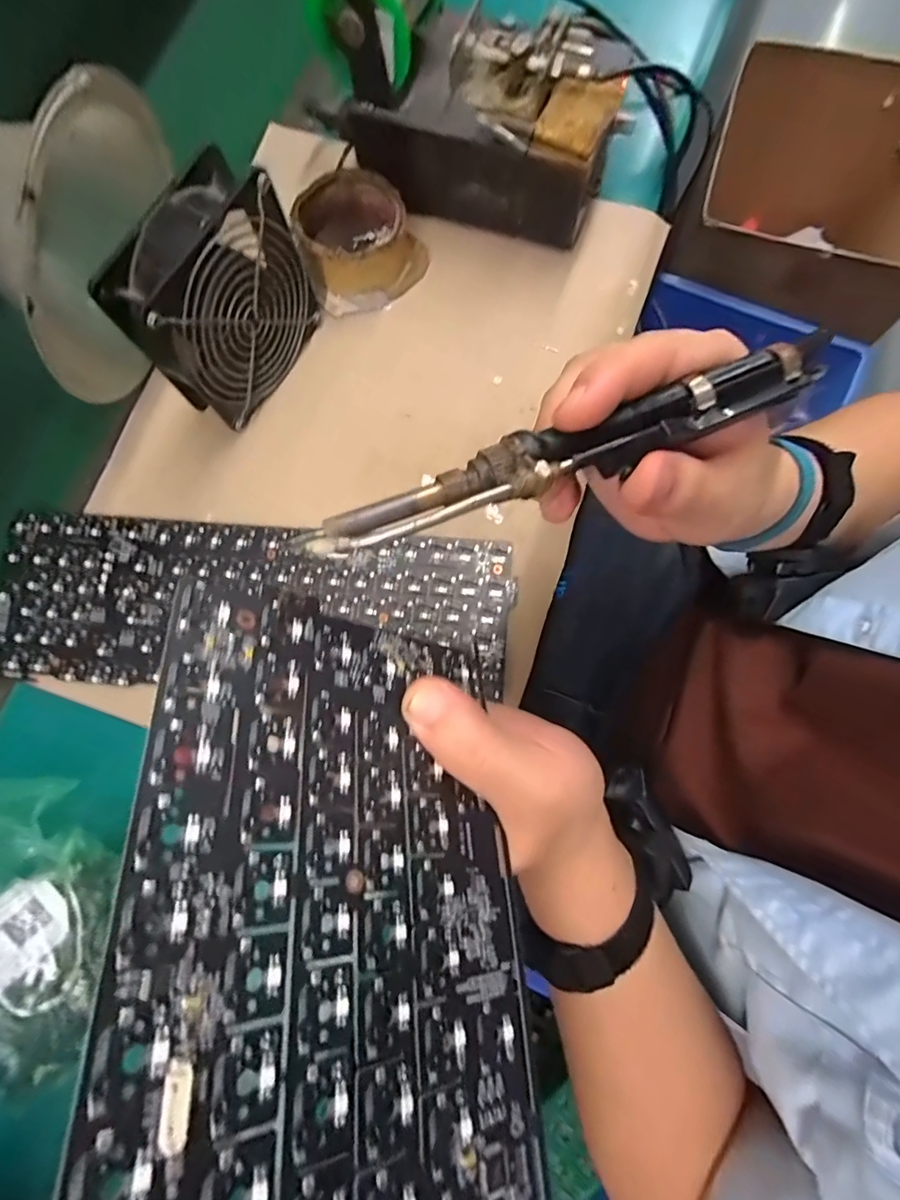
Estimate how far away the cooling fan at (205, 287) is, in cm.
34.0
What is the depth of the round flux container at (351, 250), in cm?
39.6
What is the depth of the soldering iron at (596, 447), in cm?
17.2
